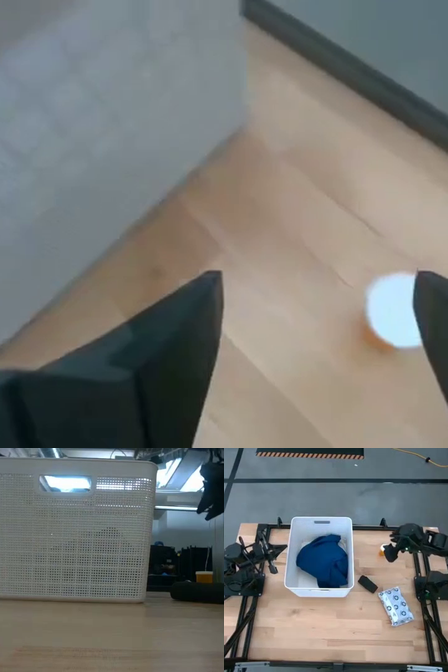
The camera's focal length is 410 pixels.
Operator: Which way in the onboard image, up or down, gets the tool pointing at the white cap located at (391, 310)?
Robot: down
Operator: How far sideways must you move the gripper to be aligned with the white cap located at (391, 310)? Roughly is fine.
Robot: 0.06 metres to the right
Operator: In the approach direction, what's the distance between the fingertips and the white cap located at (391, 310)? Roughly is fine.
Robot: around 0.11 metres
